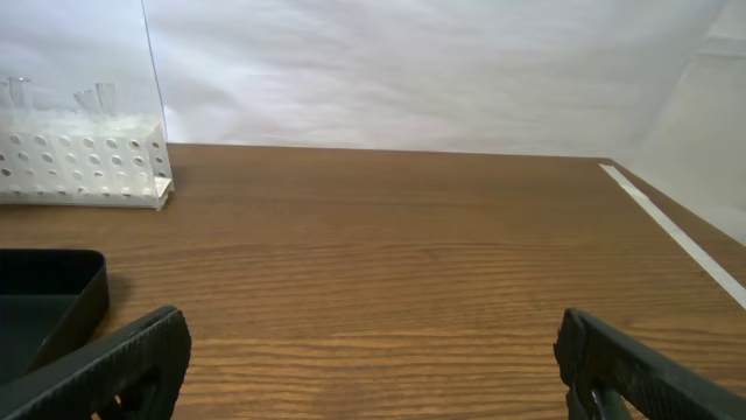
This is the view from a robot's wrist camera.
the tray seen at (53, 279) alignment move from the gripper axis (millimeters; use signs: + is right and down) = (-260, 118)
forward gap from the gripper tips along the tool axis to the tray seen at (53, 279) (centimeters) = 16.6
